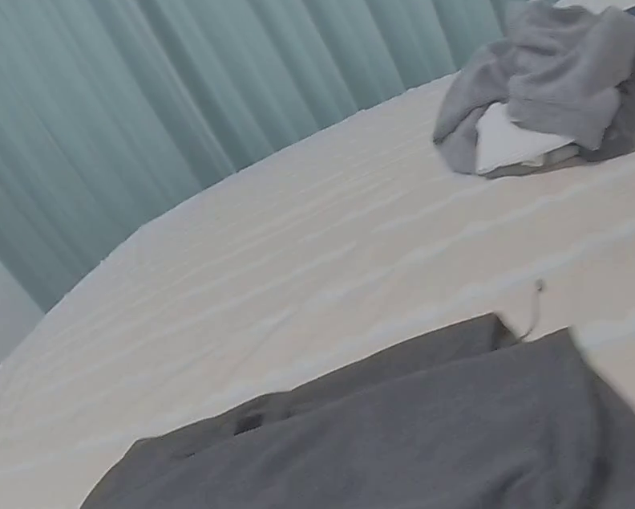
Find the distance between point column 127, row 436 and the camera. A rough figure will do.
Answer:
Approximately 31 cm
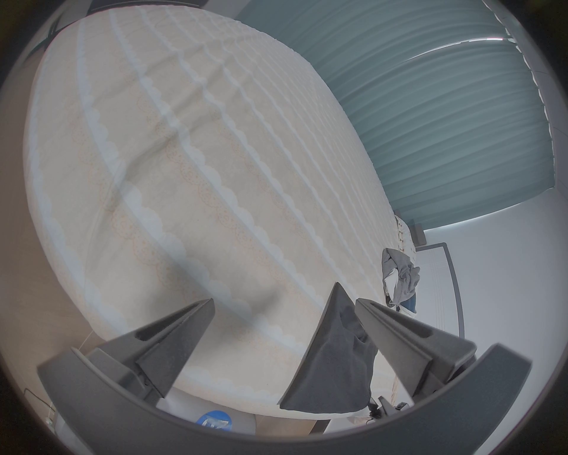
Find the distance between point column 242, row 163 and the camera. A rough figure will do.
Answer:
Approximately 18 cm
